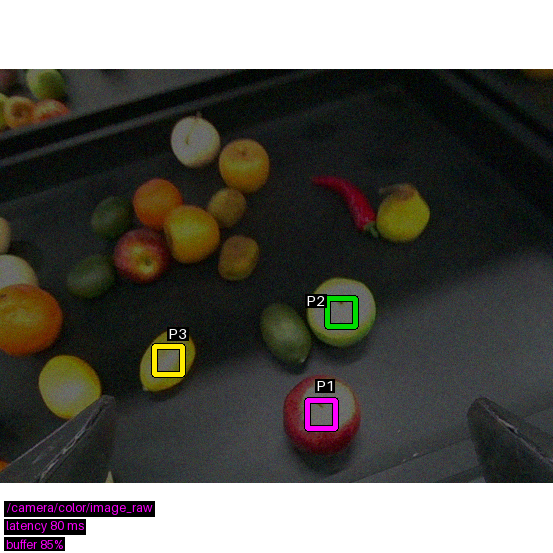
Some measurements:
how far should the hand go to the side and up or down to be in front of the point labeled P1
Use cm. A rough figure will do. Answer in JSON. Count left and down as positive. {"left_cm": -6, "down_cm": 22}
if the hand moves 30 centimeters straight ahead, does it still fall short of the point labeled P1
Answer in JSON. {"value": false}
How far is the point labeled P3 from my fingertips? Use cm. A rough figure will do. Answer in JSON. {"value_cm": 42}
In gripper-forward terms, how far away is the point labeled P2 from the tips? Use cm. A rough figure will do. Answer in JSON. {"value_cm": 36}
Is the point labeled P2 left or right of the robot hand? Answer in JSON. {"value": "right"}
